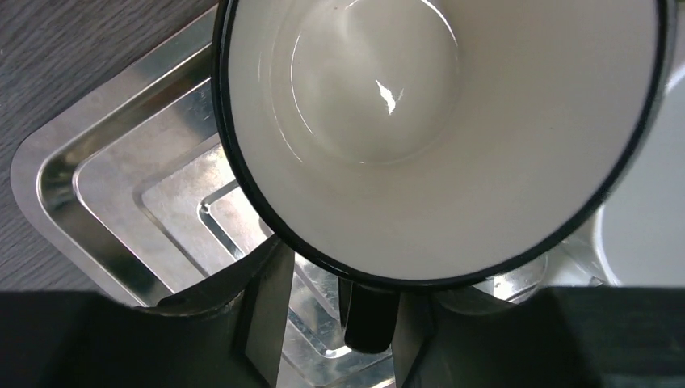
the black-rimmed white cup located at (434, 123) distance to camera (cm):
13.5
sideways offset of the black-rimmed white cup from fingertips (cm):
right by 3.8
